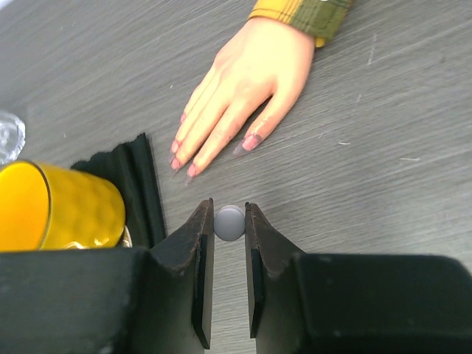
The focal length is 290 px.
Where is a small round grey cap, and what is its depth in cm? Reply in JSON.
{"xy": [228, 226], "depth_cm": 13.4}
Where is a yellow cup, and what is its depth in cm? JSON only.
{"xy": [54, 208], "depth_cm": 20.8}
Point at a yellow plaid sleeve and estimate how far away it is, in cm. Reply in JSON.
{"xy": [317, 18], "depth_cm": 21.2}
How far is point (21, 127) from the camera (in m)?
0.370
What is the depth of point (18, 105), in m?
0.388
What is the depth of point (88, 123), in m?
0.334
